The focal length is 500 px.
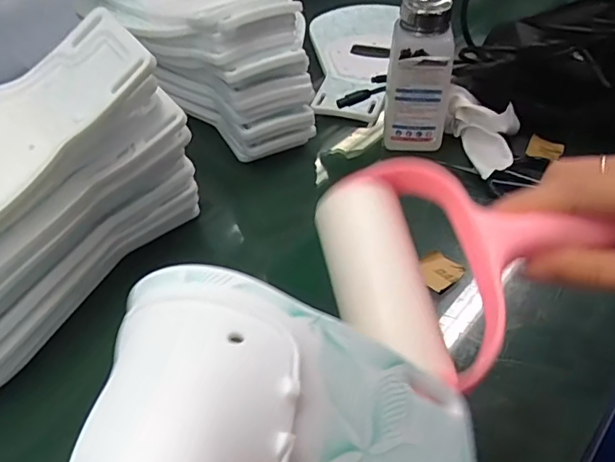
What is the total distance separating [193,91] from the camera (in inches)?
19.98

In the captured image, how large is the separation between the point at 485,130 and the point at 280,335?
0.393 m

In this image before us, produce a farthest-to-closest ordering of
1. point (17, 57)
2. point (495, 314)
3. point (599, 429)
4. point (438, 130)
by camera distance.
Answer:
point (17, 57)
point (438, 130)
point (599, 429)
point (495, 314)

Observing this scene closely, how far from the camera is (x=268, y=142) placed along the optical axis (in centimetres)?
46.9

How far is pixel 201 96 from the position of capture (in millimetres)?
504

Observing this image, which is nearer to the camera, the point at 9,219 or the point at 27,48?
the point at 9,219

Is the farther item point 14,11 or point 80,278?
point 14,11

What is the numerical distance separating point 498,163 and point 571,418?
232 mm

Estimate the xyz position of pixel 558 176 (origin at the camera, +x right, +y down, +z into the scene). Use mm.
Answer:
(112, -24, 219)

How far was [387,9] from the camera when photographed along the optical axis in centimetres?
68.2

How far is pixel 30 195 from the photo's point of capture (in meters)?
0.300

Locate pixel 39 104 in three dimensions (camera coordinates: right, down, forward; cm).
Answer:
(-16.0, -7.5, 32.4)

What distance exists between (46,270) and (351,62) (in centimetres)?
40.7

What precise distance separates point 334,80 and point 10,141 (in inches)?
13.44

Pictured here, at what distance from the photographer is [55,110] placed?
0.316 metres

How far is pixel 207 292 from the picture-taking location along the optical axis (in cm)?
13.9

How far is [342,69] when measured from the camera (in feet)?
1.900

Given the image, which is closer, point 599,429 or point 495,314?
point 495,314

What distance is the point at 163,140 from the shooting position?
34.5cm

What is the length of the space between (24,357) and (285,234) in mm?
266

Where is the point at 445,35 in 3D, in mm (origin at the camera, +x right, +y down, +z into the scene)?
(112, -155, 409)

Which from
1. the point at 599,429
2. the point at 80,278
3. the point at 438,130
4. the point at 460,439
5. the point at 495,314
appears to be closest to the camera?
the point at 460,439
